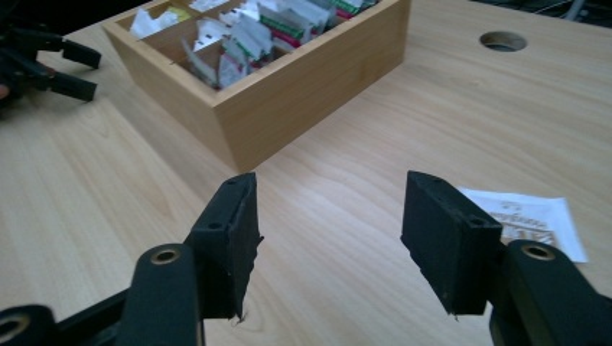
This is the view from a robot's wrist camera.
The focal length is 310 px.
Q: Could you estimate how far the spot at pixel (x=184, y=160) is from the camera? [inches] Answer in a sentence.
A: From the look of it, the spot at pixel (x=184, y=160) is 11.3 inches from the camera.
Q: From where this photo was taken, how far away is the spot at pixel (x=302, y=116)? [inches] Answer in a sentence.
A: The spot at pixel (x=302, y=116) appears at a camera distance of 11.0 inches.
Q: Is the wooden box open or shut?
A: The wooden box is open at the top.
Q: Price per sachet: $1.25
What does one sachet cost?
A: $1.25 per sachet
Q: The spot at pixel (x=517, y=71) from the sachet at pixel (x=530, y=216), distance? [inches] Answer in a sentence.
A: The estimated distance from the sachet at pixel (x=530, y=216) to the spot at pixel (x=517, y=71) is 7.3 inches.
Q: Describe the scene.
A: A black two-fingered gripper is held over a light wood-grain table. Beyond it is a wooden box filled with small packets, and a white packet lies on the table to the right. Part of another black device shows at the upper left, and there is a round hole in the table at the upper right.
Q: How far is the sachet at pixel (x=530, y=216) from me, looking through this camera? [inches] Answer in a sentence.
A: The distance between the lens and the sachet at pixel (x=530, y=216) is 8.5 inches.
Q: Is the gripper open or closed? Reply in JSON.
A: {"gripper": "open"}
